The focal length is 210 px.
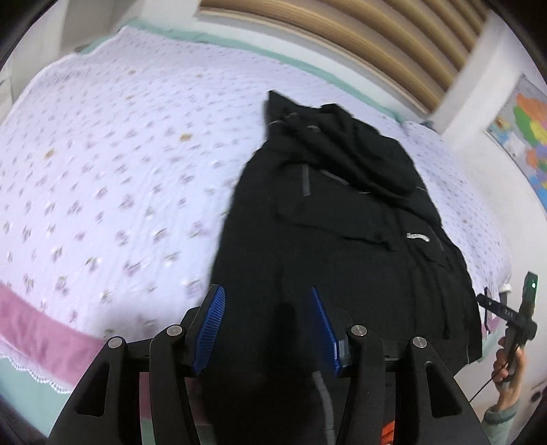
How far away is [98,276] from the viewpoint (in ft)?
0.404

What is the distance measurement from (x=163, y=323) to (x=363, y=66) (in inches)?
46.60

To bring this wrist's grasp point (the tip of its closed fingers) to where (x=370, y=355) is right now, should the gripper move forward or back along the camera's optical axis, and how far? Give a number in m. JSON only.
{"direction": "back", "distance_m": 0.075}

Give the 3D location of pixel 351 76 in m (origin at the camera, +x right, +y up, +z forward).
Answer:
(0.414, 0.787, 0.791)

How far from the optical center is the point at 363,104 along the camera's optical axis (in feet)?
2.644

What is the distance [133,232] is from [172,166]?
0.101 metres

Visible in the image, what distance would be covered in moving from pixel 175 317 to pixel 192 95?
15.84 inches

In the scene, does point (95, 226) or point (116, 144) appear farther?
point (116, 144)

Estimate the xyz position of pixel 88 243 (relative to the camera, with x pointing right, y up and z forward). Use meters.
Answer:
(-0.155, -0.009, 0.131)

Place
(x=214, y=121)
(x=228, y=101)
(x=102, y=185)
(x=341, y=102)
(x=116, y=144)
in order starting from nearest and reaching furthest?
(x=102, y=185) → (x=116, y=144) → (x=214, y=121) → (x=228, y=101) → (x=341, y=102)

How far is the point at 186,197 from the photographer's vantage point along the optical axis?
8.04 inches

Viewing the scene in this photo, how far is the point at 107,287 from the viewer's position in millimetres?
123

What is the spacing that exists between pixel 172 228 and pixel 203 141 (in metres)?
0.154

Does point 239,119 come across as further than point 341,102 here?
No

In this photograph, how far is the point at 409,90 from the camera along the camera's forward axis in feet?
2.490

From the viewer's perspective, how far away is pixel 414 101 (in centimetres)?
81.0

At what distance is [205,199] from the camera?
0.694 feet

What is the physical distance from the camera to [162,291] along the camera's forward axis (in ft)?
0.468

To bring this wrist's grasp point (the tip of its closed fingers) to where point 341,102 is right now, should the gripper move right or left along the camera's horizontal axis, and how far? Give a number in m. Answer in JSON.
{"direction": "right", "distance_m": 0.296}

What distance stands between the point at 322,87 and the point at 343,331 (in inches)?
36.87

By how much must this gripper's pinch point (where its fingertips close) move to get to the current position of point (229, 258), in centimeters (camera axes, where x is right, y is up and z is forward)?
(-3.3, 1.4, 4.0)

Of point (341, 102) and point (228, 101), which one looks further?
point (341, 102)

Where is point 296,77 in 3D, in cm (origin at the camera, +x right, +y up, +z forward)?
(10.7, 61.4, 66.6)

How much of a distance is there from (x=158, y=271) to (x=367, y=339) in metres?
0.151

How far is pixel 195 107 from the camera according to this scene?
31.3 cm

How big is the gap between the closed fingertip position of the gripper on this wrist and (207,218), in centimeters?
10.3

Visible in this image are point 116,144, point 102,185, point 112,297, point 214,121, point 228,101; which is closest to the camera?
point 112,297
